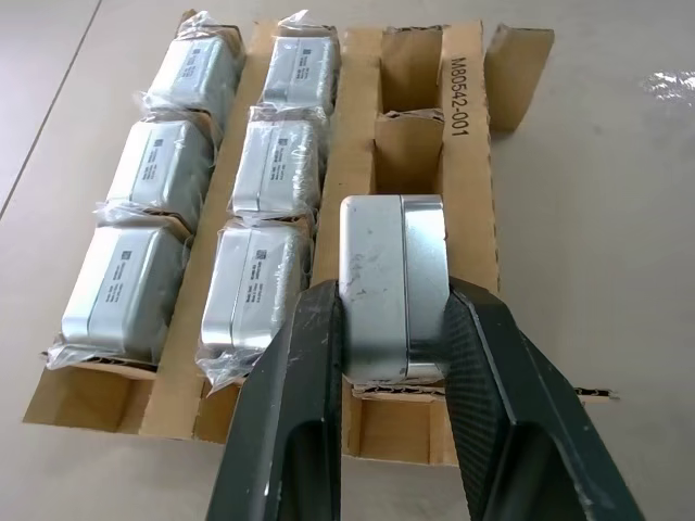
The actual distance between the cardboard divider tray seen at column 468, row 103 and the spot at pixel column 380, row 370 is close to 122 mm.
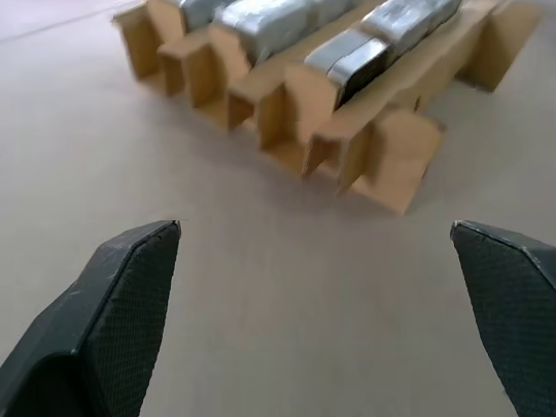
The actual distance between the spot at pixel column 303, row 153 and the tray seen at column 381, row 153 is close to 37 mm.
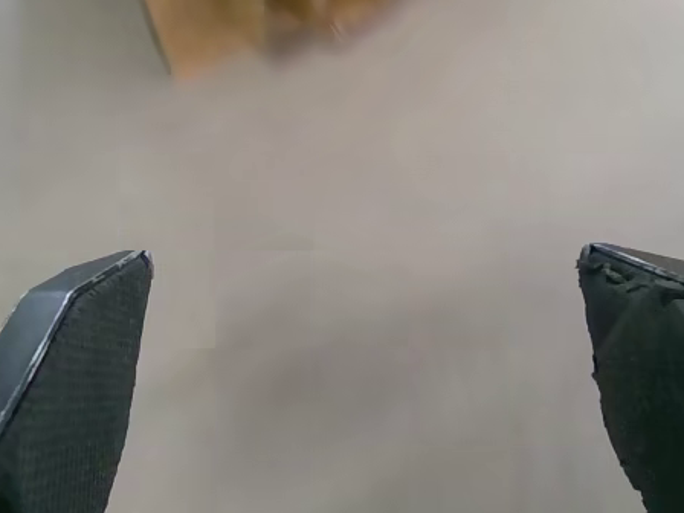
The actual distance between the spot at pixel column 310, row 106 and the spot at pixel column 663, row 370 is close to 132 mm.
